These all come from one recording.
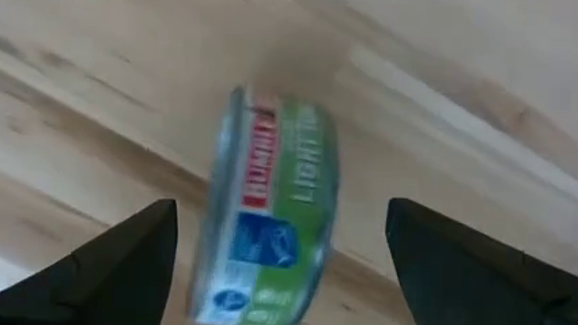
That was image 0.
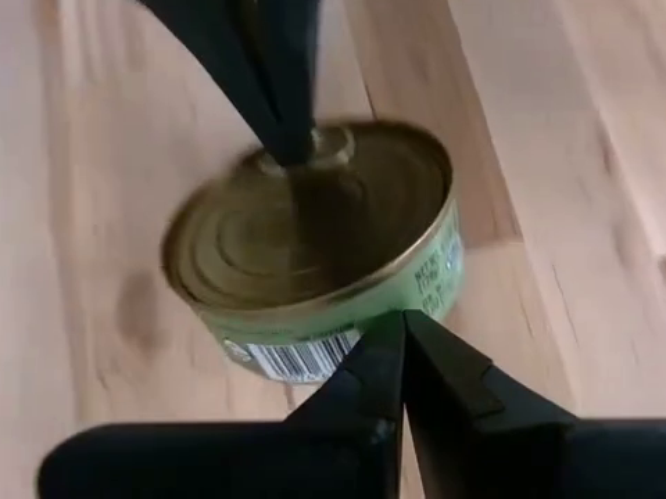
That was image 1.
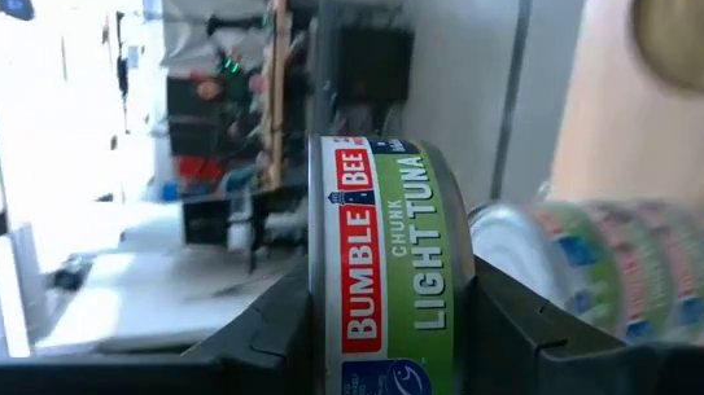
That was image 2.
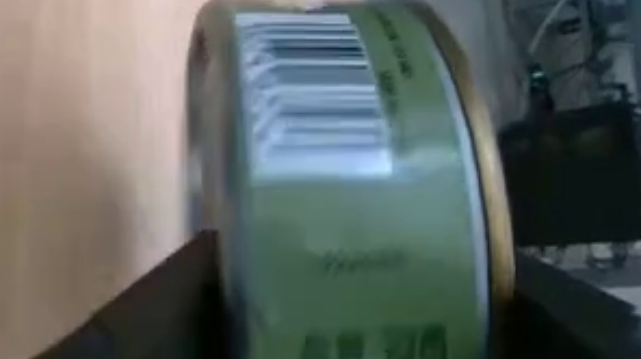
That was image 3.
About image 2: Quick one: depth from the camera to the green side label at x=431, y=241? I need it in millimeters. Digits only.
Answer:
85
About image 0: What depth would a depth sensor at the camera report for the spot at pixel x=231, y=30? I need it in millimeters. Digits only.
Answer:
185
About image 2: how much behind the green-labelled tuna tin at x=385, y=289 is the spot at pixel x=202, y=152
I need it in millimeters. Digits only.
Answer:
3934
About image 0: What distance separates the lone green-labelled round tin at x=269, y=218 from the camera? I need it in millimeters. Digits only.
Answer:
126
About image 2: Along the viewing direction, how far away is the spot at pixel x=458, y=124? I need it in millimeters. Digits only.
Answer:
2306
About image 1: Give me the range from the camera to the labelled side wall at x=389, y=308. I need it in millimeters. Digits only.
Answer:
109
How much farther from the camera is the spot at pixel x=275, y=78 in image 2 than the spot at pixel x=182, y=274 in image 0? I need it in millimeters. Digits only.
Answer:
2611
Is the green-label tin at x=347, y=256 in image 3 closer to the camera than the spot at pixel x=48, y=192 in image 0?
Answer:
yes
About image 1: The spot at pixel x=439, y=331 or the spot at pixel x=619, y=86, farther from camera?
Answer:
spot at pixel x=619, y=86
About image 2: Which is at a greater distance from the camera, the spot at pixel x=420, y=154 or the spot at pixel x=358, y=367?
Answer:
spot at pixel x=420, y=154
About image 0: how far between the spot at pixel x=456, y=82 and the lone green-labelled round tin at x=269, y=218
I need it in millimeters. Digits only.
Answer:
120
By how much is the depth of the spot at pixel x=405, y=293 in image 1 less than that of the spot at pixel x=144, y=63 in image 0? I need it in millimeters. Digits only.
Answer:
77
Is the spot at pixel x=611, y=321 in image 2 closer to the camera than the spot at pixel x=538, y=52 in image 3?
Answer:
yes
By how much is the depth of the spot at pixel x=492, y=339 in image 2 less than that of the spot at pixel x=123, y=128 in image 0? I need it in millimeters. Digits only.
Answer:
120
